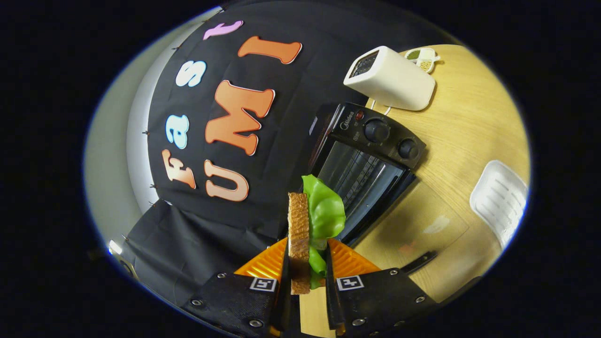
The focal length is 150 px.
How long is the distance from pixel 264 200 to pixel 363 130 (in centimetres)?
75.5

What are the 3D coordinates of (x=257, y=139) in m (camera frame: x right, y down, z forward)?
(-0.213, -0.183, 0.643)

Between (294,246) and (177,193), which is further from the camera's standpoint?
(177,193)

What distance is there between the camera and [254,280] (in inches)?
2.42

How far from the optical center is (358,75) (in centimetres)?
24.9

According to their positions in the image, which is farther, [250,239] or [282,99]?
[250,239]

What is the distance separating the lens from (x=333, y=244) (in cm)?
11.6

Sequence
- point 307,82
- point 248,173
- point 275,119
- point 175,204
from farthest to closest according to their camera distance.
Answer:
1. point 175,204
2. point 248,173
3. point 275,119
4. point 307,82

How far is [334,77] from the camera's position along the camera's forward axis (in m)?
0.49

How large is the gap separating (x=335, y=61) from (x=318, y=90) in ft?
0.58

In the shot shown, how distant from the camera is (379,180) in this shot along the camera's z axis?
282 millimetres

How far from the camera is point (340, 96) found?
1.752ft

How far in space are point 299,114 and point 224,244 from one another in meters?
0.98

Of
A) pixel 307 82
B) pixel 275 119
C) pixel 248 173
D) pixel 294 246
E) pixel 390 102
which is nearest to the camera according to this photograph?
pixel 294 246

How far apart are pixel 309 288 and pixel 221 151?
0.76 meters

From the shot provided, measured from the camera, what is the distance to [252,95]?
0.53 m

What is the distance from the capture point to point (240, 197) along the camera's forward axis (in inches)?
32.89

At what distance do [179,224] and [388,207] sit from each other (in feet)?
4.08

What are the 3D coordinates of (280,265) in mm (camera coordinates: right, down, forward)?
(-17, 71, 88)

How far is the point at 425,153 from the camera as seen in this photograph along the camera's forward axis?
225 millimetres

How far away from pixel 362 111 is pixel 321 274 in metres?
0.21

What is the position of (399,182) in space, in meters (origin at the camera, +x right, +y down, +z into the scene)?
(0.171, 0.016, 0.242)

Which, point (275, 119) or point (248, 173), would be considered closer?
point (275, 119)
